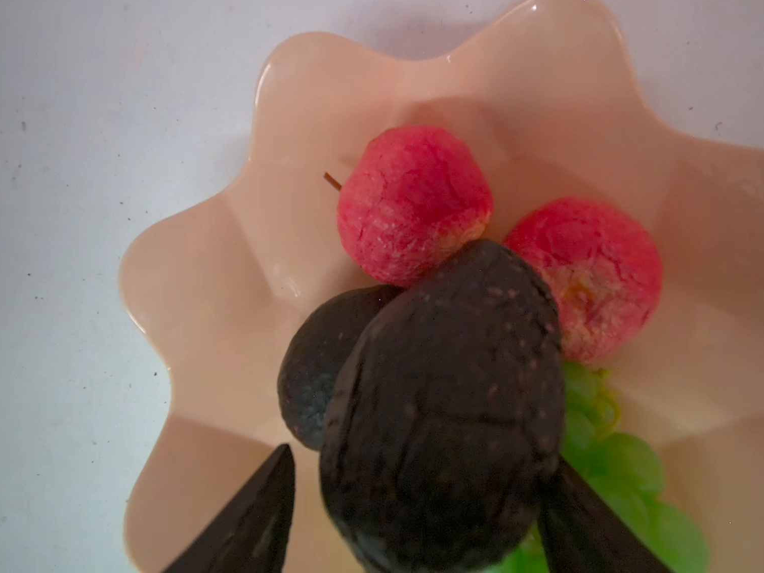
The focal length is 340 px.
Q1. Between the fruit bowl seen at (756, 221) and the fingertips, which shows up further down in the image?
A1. The fingertips.

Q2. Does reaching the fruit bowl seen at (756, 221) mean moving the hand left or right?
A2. Right.

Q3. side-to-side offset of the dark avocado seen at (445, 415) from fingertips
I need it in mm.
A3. Right by 8 mm.

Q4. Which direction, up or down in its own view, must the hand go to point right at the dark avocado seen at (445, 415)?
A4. Up.

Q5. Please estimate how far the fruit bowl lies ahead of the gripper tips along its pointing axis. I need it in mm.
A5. 41 mm.

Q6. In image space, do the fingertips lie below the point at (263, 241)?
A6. Yes.

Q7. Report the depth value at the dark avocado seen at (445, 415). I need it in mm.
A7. 72 mm.

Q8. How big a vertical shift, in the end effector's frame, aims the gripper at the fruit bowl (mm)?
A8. Up by 51 mm.

